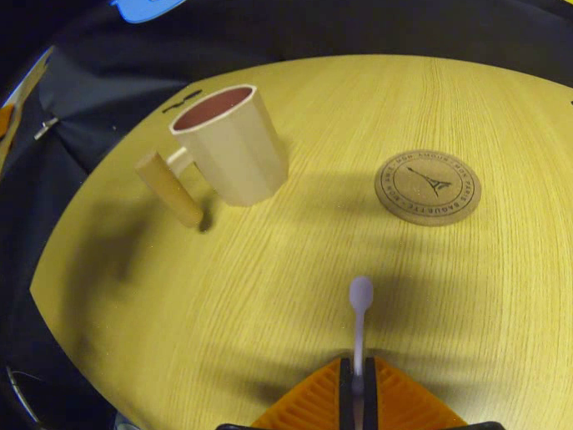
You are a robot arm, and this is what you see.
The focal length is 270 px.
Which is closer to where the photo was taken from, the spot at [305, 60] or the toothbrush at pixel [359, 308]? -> toothbrush at pixel [359, 308]
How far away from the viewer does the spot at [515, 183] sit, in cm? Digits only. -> 17
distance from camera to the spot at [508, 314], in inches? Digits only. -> 4
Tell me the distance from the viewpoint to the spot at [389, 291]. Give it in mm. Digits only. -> 156
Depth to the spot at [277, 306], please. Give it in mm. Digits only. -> 177
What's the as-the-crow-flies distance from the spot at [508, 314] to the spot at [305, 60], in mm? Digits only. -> 645
